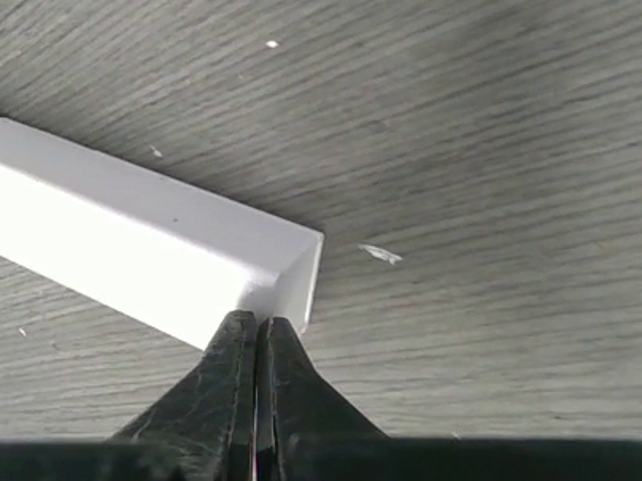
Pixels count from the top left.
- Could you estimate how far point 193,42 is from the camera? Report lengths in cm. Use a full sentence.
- From the lens, point 193,42 is about 15.3 cm away.
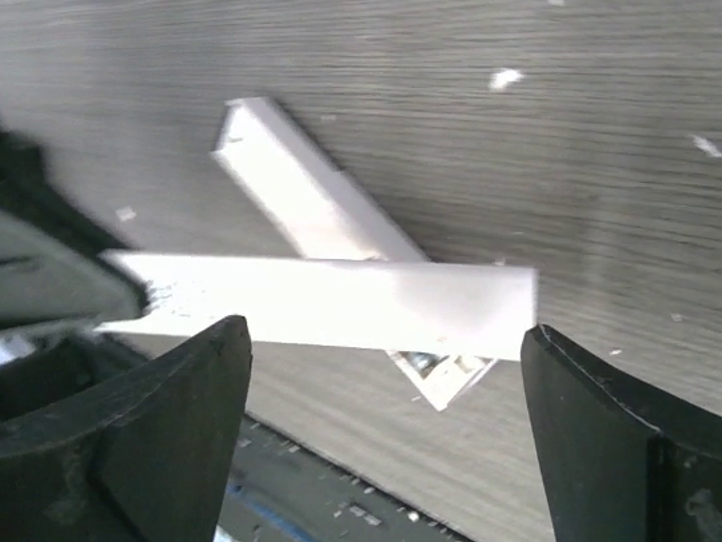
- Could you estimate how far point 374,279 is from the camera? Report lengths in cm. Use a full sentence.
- From the lens, point 374,279 is about 16.9 cm away.
